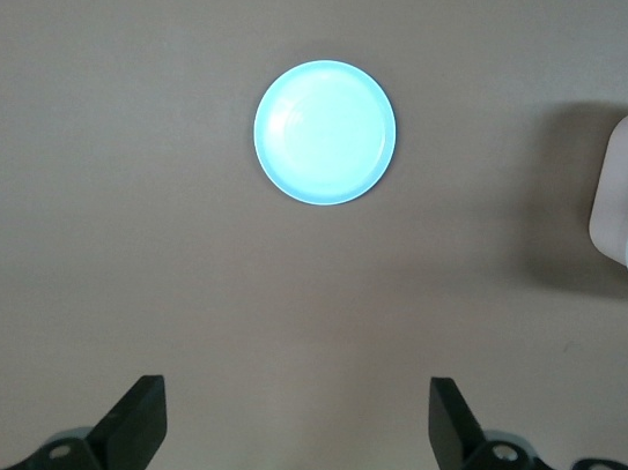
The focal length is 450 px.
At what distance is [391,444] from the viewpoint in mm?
682

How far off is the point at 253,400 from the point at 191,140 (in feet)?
1.299

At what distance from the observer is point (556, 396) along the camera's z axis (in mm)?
647

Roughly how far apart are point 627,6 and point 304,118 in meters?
0.426

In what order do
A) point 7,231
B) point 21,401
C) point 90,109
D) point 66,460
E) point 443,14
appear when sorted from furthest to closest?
point 21,401 > point 7,231 > point 90,109 > point 443,14 > point 66,460

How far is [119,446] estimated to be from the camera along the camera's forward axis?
0.120 m

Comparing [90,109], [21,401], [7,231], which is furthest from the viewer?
[21,401]

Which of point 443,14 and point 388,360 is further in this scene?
point 388,360

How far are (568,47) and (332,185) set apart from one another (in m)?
0.348

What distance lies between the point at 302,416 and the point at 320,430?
3.6cm

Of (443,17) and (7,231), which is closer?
(443,17)

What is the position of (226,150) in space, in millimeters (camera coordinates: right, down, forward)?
(-120, -116, 617)

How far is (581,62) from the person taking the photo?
55.9cm

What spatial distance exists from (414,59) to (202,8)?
28.4 centimetres

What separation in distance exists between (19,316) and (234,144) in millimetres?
429

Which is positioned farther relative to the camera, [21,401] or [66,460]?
[21,401]

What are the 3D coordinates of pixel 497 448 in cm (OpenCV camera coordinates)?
(4.4, 5.1, 10.6)

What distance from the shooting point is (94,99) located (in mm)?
618

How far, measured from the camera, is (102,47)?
60.4 centimetres

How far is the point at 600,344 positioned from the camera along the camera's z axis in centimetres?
62.7

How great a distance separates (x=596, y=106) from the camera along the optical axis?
1.862 feet

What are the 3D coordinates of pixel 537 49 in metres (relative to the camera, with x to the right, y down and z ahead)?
(0.285, -0.238, 0.561)

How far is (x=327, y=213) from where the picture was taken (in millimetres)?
622
